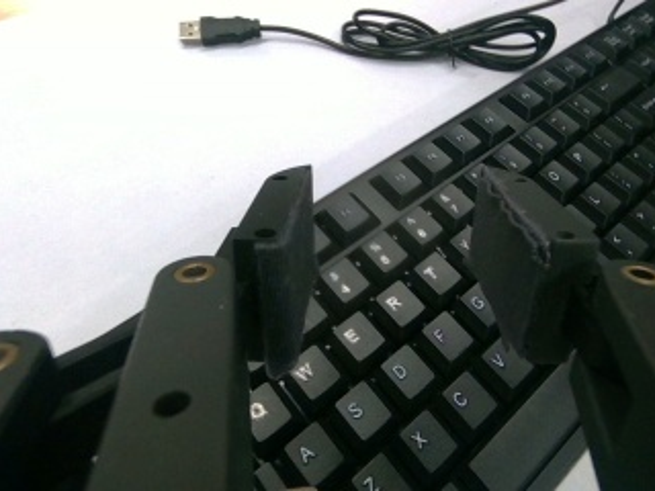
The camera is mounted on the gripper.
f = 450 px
**What's farther from the viewpoint: the spot at (649, 125) or the spot at (314, 311)?**
Between the spot at (649, 125) and the spot at (314, 311), the object deeper in the scene is the spot at (649, 125).

**What's farther from the viewpoint: the spot at (520, 404) or the spot at (608, 103)?**
Between the spot at (520, 404) and the spot at (608, 103), the object deeper in the scene is the spot at (608, 103).

**What's farther from the viewpoint: the spot at (572, 179) or the spot at (475, 88)?**
Between the spot at (572, 179) and the spot at (475, 88), the object deeper in the scene is the spot at (475, 88).

**Camera-to-spot at (381, 420) range in cm?**
The spot at (381, 420) has a depth from the camera of 13.4 centimetres.

**Estimate the true distance between the spot at (608, 103) and the spot at (649, 125). Report lengths in cm.**
The distance of the spot at (608, 103) from the spot at (649, 125) is about 2.2 centimetres.

